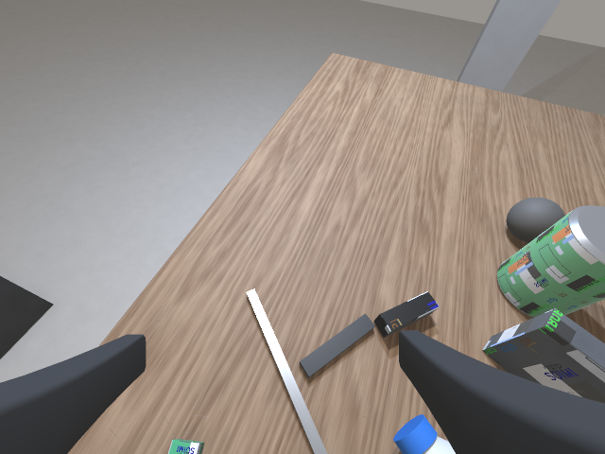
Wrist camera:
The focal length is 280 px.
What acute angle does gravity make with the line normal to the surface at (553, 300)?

90°

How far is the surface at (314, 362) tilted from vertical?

90°

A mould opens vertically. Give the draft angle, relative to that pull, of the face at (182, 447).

89°

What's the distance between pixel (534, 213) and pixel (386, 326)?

230 mm

